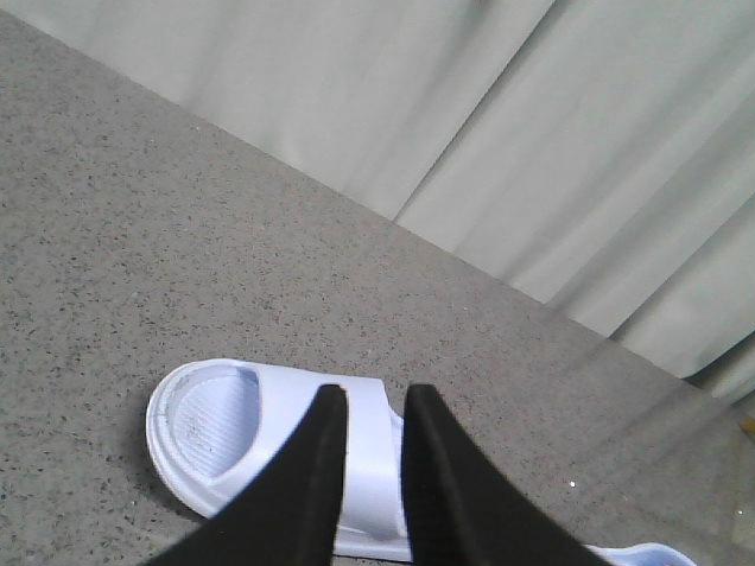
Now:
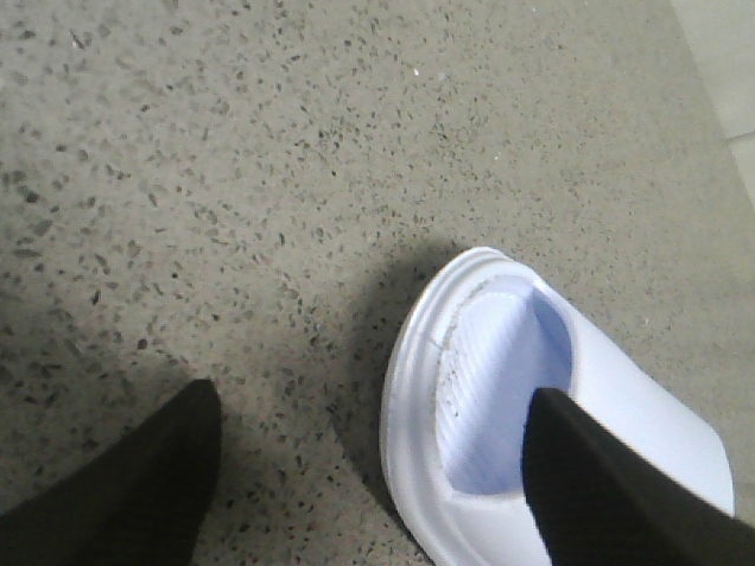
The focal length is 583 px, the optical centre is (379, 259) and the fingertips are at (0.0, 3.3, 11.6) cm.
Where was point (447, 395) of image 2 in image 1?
[197, 441]
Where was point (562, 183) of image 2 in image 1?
[256, 307]
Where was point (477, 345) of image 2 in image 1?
[211, 410]
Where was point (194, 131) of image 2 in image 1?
out of view
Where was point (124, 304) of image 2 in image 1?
out of view
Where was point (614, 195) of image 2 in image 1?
[304, 294]
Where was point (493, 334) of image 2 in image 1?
[222, 401]
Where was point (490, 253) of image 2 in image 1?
[193, 361]
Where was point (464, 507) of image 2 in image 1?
[219, 481]
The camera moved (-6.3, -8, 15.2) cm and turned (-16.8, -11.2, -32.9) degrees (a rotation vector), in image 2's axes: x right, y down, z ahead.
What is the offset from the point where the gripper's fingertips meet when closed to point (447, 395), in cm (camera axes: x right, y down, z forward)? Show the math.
Same point in image 1: (197, 441)
Lens distortion: small
Corrected for the turn = (197, 441) rotated by (16.8, 11.2, 32.9) degrees = (296, 182)
Disparity in y = 182 - 395 = -213 px
Pixels from centre = 182 - 259 = -77 px
Depth = (focal length · move down - pixels from centre · move ahead) / disparity = (583 · (-8) - (-77) · 15.2) / (-213) = (-4664 - (-1170.4)) / (-213) = -3493.6 / (-213) = 16.4 cm
Right of the camera = (x - centre x) · depth / focal length = (447 - 379) · 16.4 / 583 = 1.9 cm
Down from the camera = (y - centre y) · depth / focal length = (395 - 259) · 16.4 / 583 = 3.8 cm
From the fingertips = (right, down, depth) - fingertips = (1.9, 3.8, 16.4) - (0.0, 3.3, 11.6) = (1.9, 0.5, 4.8) cm
Would the fingertips close on that exact spot? no
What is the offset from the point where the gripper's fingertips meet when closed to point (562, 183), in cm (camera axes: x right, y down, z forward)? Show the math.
Same point in image 1: (256, 307)
Lens distortion: small
Corrected for the turn = (256, 307) rotated by (16.8, 11.2, 32.9) degrees = (407, 100)
Disparity in x = 407 - 562 = -155 px
Pixels from centre = 407 - 379 = 28 px
Depth = (focal length · move right - pixels from centre · move ahead) / disparity = (583 · (-6.3) - 28 · 15.2) / (-155) = (-3672.9 - 425.6) / (-155) = -4098.5 / (-155) = 26.4 cm
Right of the camera = (x - centre x) · depth / focal length = (562 - 379) · 26.4 / 583 = 8.3 cm
Down from the camera = (y - centre y) · depth / focal length = (183 - 259) · 26.4 / 583 = -3.4 cm
From the fingertips = (right, down, depth) - fingertips = (8.3, -3.4, 26.4) - (0.0, 3.3, 11.6) = (8.3, -6.7, 14.8) cm
Would the fingertips close on that exact spot? no
